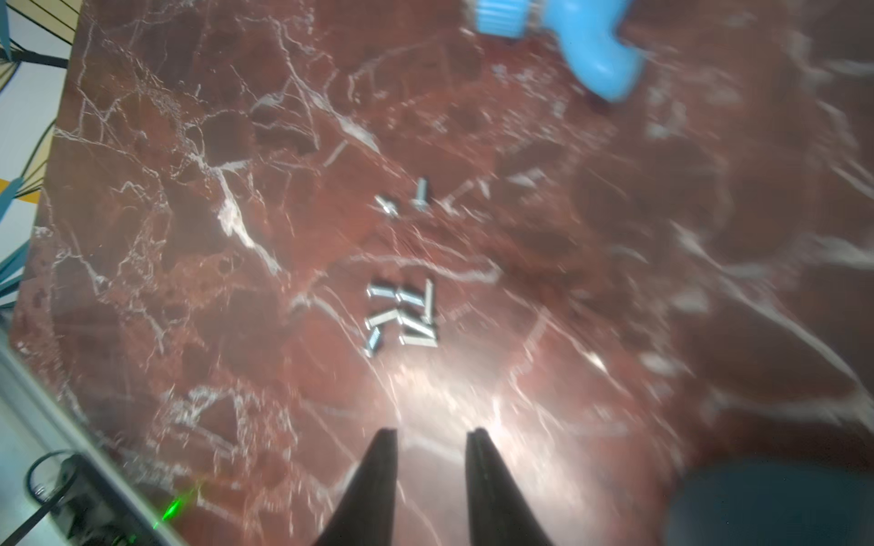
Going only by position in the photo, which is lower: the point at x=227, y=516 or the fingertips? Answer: The point at x=227, y=516.
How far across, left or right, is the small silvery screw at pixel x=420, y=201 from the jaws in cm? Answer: Left 0.7 cm.
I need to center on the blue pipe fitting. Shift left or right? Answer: Right.
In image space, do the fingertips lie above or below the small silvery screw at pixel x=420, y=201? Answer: Below.
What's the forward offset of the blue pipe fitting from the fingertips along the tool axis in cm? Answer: 9.2 cm.
